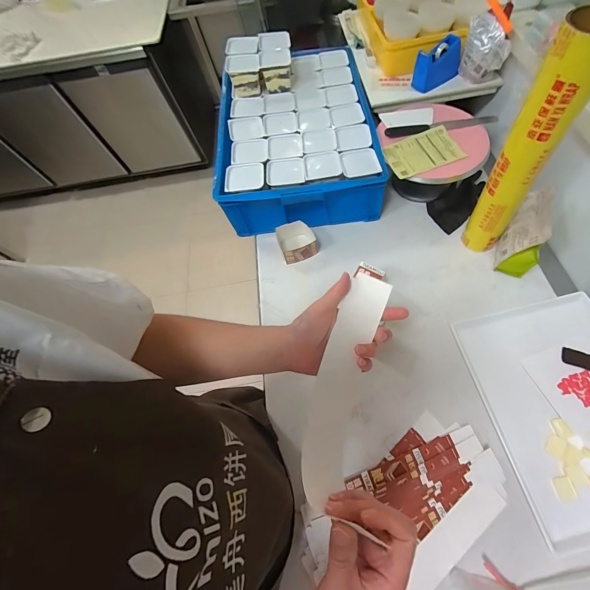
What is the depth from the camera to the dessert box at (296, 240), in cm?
80.0
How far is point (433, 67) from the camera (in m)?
0.806
